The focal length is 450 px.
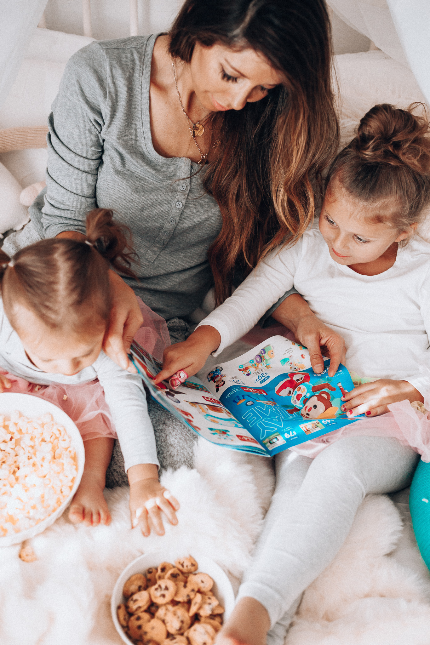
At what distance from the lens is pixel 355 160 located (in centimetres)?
96

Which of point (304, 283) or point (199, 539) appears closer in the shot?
point (199, 539)

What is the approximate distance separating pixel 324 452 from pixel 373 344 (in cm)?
34

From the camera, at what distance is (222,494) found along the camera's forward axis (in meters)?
0.81

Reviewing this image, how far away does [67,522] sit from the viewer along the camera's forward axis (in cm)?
76

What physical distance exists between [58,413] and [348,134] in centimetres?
92

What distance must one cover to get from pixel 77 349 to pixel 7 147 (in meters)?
0.80

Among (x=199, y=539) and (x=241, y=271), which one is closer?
(x=199, y=539)

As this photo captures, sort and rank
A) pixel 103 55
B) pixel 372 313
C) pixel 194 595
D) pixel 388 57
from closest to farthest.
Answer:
pixel 194 595, pixel 103 55, pixel 372 313, pixel 388 57

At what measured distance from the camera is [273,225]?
3.71 ft

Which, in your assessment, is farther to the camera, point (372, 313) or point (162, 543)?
point (372, 313)

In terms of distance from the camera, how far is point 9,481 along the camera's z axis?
773 millimetres

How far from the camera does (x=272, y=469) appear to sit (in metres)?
0.94

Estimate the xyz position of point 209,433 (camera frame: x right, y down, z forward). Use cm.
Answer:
(-1, 20, 80)

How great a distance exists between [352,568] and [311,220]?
0.70 metres

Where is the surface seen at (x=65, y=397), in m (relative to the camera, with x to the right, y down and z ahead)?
(-0.30, 0.15, 0.92)

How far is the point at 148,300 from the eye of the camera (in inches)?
42.4

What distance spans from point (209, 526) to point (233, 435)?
0.53 ft

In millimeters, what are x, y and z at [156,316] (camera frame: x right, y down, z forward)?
(-135, -13, 1040)

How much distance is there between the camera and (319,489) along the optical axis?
0.78m

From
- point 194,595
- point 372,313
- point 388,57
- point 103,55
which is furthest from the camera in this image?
point 388,57

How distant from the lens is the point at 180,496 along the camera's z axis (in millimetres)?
771

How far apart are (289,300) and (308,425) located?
0.38 m
